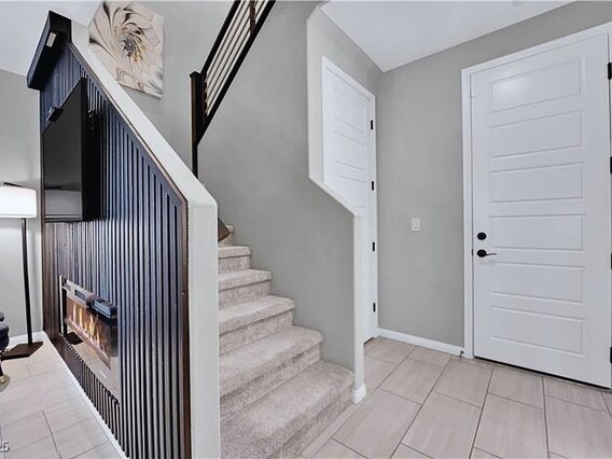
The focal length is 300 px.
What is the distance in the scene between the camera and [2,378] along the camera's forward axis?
2039 mm

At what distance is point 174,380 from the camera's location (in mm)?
990

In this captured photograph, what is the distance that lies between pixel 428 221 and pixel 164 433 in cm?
259

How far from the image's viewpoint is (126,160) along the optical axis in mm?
1283

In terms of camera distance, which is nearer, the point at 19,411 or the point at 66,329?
the point at 19,411

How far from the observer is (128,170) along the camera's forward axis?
126cm

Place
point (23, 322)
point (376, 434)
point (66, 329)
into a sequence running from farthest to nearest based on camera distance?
point (23, 322)
point (66, 329)
point (376, 434)

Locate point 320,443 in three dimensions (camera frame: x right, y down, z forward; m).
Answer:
(0.07, 1.13, 1.59)

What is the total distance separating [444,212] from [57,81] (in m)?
3.40

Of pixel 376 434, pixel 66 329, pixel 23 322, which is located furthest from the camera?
pixel 23 322

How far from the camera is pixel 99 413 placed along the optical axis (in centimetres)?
168

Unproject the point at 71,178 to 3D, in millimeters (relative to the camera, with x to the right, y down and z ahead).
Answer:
(-1346, -294, 1672)

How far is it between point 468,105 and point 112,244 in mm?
2875

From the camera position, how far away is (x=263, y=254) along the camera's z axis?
8.21 feet

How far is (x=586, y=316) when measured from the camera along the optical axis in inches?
86.9

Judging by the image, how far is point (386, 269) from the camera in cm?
314

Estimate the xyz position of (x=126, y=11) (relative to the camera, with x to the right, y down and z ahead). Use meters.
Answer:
(-1.89, -2.29, 3.09)

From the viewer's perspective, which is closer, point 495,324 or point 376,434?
point 376,434

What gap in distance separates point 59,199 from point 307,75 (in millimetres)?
1866

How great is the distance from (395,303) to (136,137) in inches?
107

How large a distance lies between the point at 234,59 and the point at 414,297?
9.28 feet

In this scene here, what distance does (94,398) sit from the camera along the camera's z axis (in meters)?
1.75
